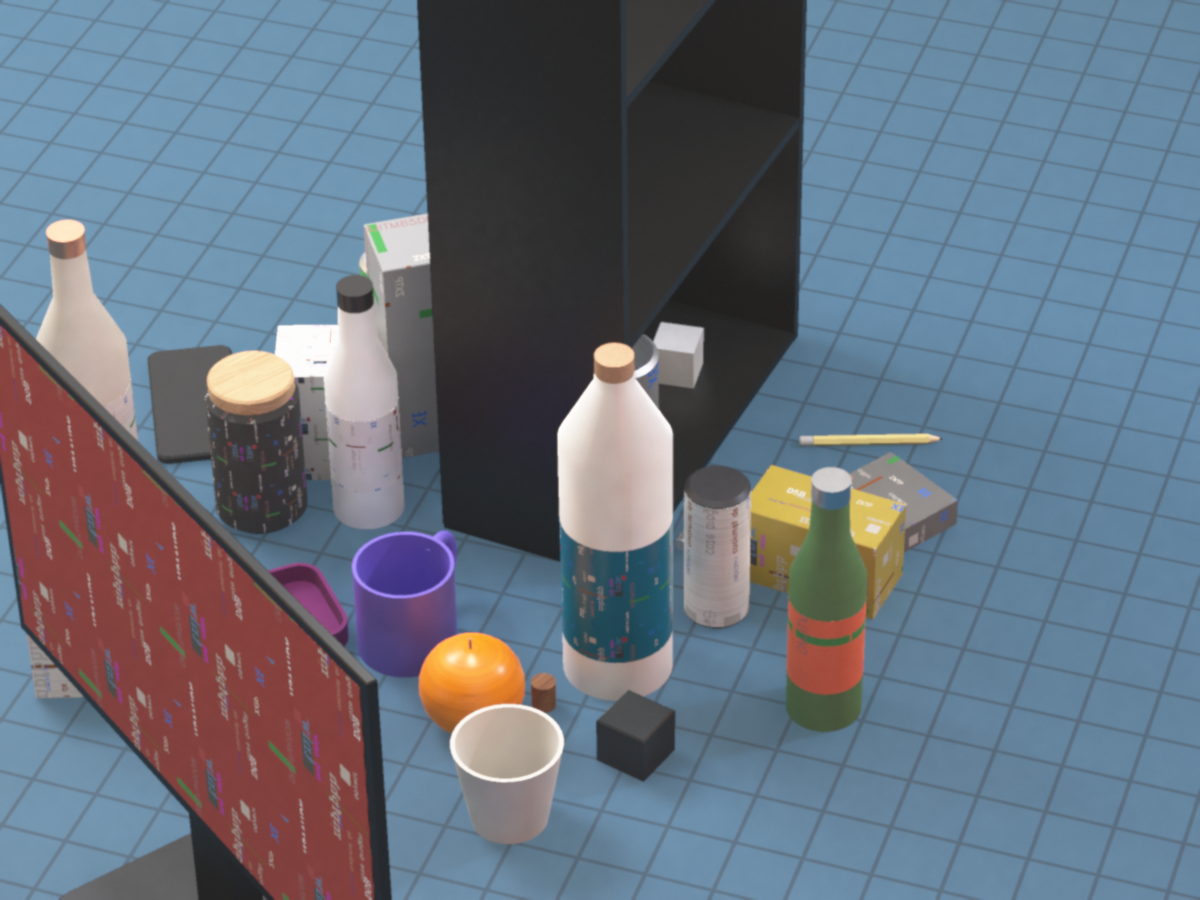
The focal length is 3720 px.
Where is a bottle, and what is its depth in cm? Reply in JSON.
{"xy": [362, 415], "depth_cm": 304.9}
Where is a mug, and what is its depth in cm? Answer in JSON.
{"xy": [404, 599], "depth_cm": 292.8}
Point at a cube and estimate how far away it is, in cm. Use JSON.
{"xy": [679, 354], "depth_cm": 323.7}
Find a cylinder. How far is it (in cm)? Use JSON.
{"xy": [543, 692], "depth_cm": 293.1}
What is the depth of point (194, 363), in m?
3.29
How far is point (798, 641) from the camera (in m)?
2.88
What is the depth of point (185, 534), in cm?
245.7
